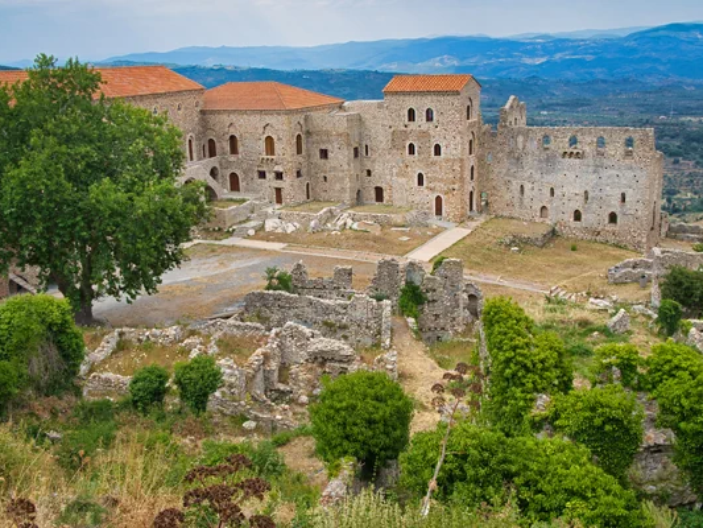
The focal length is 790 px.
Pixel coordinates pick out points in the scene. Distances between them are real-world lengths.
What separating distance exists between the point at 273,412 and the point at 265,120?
3741 cm

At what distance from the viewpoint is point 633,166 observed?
49223mm

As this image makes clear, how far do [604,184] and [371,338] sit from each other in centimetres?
3065

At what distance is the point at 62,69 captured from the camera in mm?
28275

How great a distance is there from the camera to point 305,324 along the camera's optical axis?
2609cm

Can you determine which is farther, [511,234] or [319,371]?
[511,234]

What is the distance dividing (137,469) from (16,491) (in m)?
1.88

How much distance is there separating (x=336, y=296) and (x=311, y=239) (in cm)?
1767

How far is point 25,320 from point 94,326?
8.68 m

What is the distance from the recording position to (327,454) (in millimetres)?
15010

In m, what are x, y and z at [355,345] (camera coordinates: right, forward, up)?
(0.13, 25.08, -2.58)

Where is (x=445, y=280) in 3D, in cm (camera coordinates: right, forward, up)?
(344, 2898, -61)

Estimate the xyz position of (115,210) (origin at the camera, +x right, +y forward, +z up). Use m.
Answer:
(-7.82, 25.97, 1.77)

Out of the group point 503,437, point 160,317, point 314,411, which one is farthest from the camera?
point 160,317

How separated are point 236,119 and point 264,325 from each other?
102 feet

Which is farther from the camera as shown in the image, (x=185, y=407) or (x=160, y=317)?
(x=160, y=317)

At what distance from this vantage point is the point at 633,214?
4991cm

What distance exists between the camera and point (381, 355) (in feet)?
73.0

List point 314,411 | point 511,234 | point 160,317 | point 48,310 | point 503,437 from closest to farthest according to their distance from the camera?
point 503,437
point 314,411
point 48,310
point 160,317
point 511,234

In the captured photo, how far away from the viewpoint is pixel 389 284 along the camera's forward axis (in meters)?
29.5

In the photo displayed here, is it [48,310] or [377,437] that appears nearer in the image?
[377,437]

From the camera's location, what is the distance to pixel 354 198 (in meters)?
55.4

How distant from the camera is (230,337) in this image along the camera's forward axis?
23.1 metres
